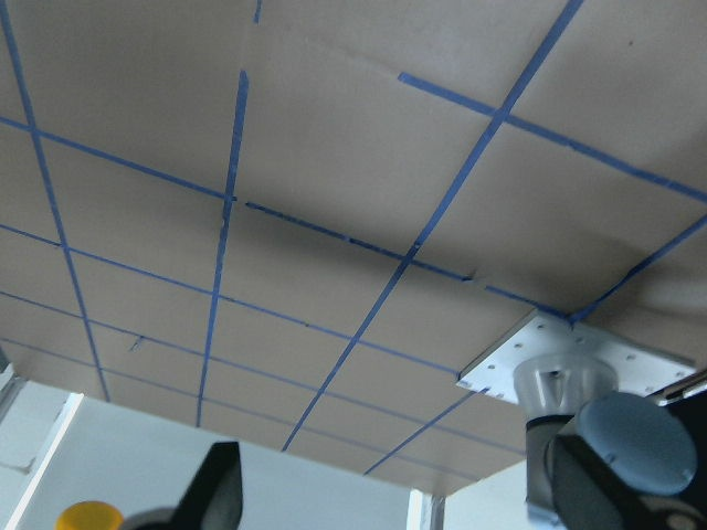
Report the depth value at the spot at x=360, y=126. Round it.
About 52 cm from the camera.

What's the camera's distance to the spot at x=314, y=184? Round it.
59 cm, roughly.

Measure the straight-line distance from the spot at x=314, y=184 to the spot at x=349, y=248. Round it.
Straight line: 11 cm.

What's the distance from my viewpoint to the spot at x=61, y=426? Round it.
It's 230 cm away.

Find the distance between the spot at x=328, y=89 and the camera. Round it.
Depth: 49 cm.

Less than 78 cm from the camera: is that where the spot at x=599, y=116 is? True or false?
True

